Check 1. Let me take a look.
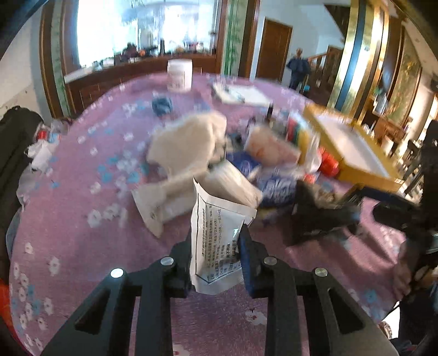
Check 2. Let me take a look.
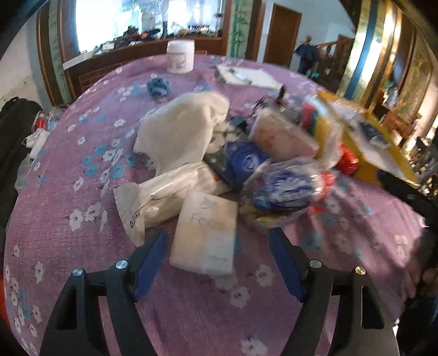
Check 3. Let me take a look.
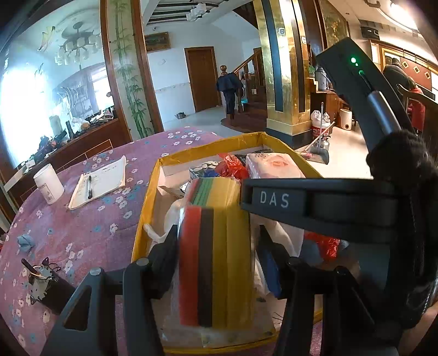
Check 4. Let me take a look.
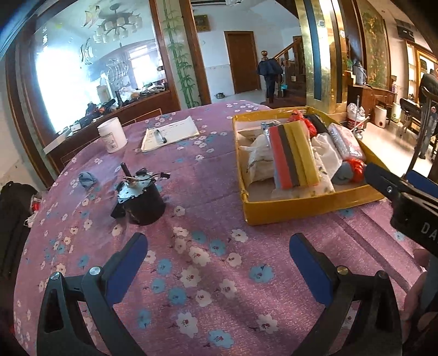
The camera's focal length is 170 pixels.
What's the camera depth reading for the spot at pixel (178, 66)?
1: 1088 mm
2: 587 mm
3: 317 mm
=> 1
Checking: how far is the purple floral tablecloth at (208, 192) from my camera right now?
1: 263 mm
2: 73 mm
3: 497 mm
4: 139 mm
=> 1
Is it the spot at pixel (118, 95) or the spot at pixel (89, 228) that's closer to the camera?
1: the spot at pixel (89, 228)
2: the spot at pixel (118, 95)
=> 1
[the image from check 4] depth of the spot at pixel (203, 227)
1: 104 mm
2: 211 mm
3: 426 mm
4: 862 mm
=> 2
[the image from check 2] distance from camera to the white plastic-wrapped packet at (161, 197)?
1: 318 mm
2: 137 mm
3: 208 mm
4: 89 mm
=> 2
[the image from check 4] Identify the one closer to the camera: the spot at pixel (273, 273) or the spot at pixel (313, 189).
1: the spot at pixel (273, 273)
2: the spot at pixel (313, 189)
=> 1
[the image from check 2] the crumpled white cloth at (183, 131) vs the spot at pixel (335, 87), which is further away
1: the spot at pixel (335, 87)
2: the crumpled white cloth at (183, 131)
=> 1
